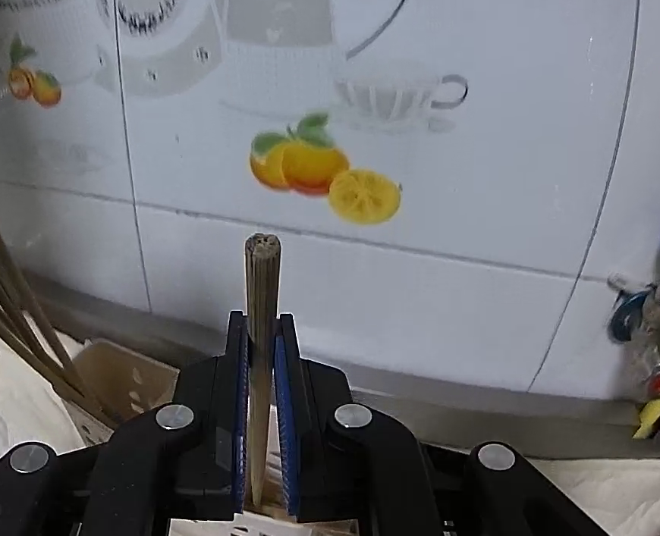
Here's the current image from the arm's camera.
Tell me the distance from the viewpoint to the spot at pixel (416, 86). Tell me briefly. Around 25 centimetres.
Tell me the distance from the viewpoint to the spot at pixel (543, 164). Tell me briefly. Around 26 centimetres.
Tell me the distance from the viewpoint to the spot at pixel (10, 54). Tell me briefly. Around 29 centimetres.
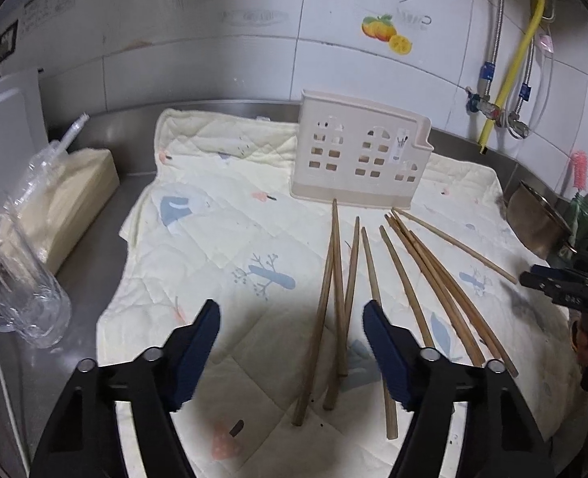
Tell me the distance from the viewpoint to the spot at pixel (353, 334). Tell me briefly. Around 20 centimetres.
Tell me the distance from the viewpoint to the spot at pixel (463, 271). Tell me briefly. Around 27 centimetres.
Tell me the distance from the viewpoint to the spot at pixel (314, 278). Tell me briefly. Around 24 centimetres.
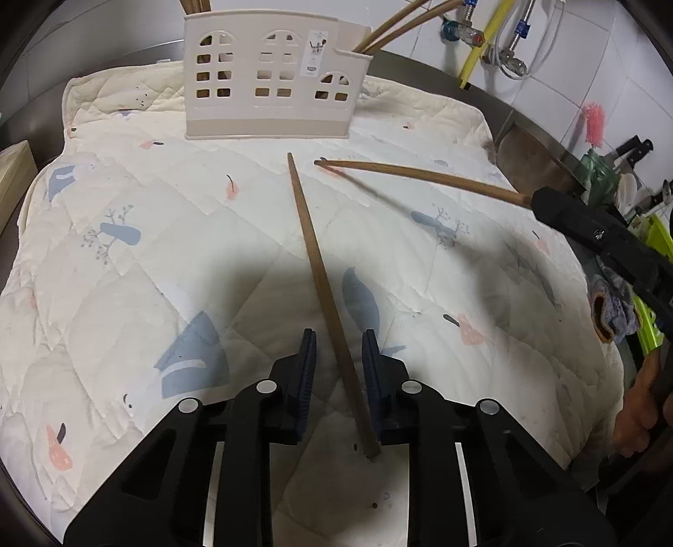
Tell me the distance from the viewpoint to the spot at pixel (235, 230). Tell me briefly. Around 16 centimetres.
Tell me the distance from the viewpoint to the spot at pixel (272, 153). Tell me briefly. Around 23 centimetres.
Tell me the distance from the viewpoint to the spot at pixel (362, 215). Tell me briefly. Around 20 centimetres.
